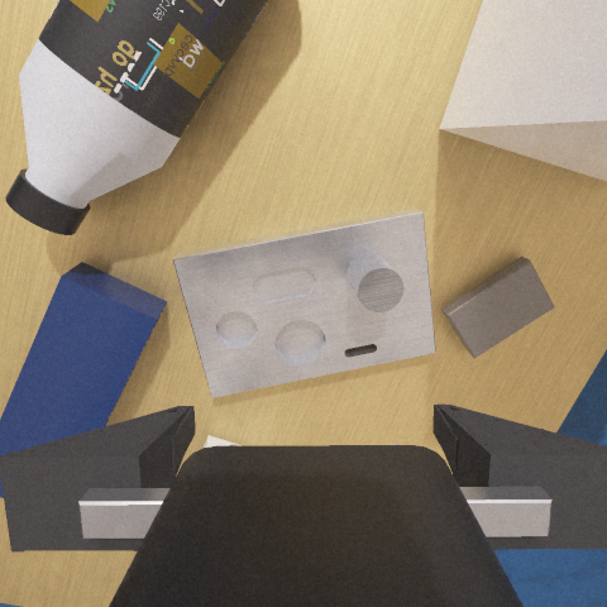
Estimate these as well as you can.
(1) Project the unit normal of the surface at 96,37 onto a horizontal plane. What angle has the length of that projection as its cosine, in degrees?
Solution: 80°.
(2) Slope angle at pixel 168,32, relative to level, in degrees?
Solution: 23°.
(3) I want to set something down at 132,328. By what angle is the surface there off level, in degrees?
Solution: 0°.
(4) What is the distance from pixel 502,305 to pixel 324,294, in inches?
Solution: 4 inches.
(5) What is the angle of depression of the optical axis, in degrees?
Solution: 70°.
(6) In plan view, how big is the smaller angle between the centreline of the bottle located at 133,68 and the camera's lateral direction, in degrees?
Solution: 53°.
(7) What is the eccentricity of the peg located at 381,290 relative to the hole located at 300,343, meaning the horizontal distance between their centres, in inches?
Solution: 2 inches.
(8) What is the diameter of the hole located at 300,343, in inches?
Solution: 1 inch.
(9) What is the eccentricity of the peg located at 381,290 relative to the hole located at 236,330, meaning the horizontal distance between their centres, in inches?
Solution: 3 inches.
